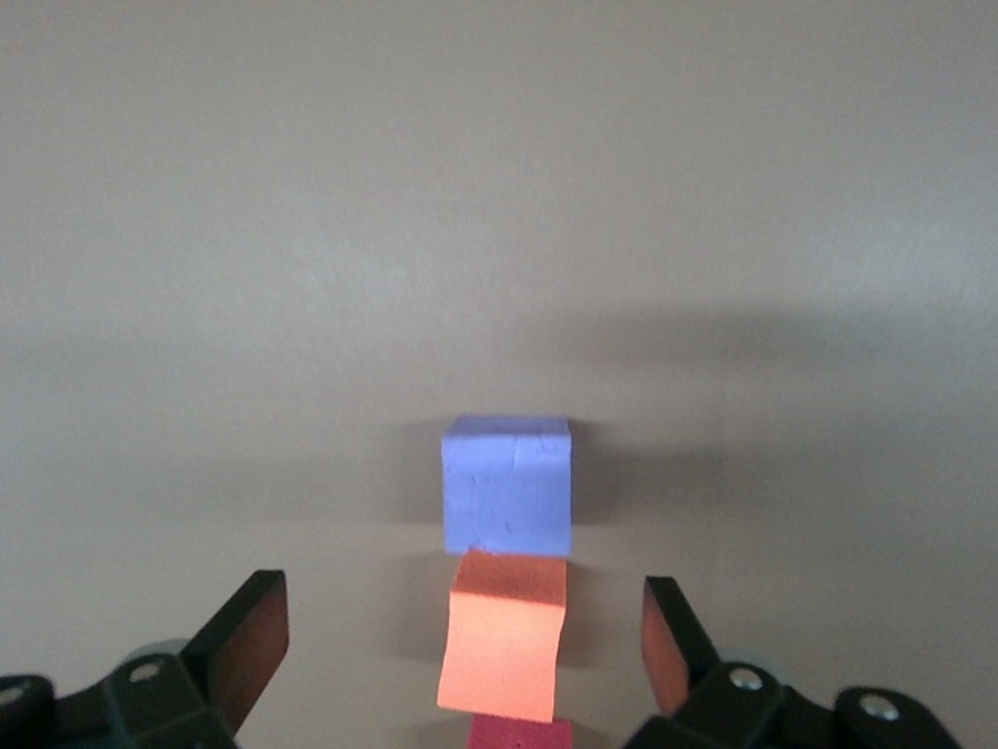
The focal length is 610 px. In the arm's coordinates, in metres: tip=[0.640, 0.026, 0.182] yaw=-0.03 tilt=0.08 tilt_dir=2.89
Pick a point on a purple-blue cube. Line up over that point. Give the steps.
Purple-blue cube: pixel (507, 464)
Spot straight below the gripper: (503, 492)
Offset right in the picture ≈ 0.003 m
Offset up in the picture ≈ 0.013 m
Picture right, in the arm's axes = (cos(yaw), sin(yaw)) = (cos(-0.03), sin(-0.03)) = (1.000, -0.030)
Picture up, in the arm's axes = (-sin(yaw), cos(yaw)) = (0.030, 1.000)
Move = offset right × picture right + offset up × picture up = 0.003 × (1.000, -0.030) + 0.013 × (0.030, 1.000) = (0.003, 0.013) m
New position = tip + move = (0.640, 0.026) + (0.003, 0.013) = (0.643, 0.039) m
Length of the move = √(0.003² + 0.013²) = 0.013 m
Lined up already (within 0.02 m)? 0.013 < 0.02, so yes
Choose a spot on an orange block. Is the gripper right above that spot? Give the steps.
Orange block: pixel (507, 596)
Spot straight below the gripper: (503, 492)
Offset right in the picture ≈ 0.001 m
Offset up in the picture ≈ -0.053 m
Picture right, in the arm's axes = (cos(yaw), sin(yaw)) = (cos(-0.03), sin(-0.03)) = (1.000, -0.030)
Picture up, in the arm's axes = (-sin(yaw), cos(yaw)) = (0.030, 1.000)
Move = offset right × picture right + offset up × picture up = 0.001 × (1.000, -0.030) + (-0.053) × (0.030, 1.000) = (-0.001, -0.053) m
New position = tip + move = (0.640, 0.026) + (-0.001, -0.053) = (0.639, -0.027) m
Length of the move = √((-0.001)² + (-0.053)²) = 0.053 m
Lined up (within 0.02 m)? 0.053 ≥ 0.02, so no
